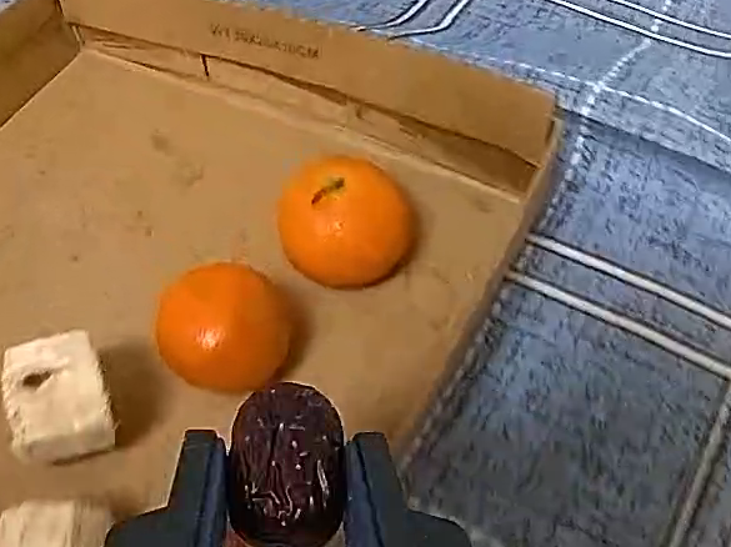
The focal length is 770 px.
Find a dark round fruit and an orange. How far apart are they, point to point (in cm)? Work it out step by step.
Dark round fruit: pixel (288, 487), depth ≈ 11.0 cm
Orange: pixel (225, 319), depth ≈ 18.1 cm
Gap across the image ≈ 2.4 cm
Depth gap = 18.1 − 11.0 = 7.1 cm
Distance = √(gap across the image² + depth gap²) = √(2.4² + 7.1²) = 7.5 cm
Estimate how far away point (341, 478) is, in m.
0.11
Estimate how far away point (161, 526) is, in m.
0.09
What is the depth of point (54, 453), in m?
0.18
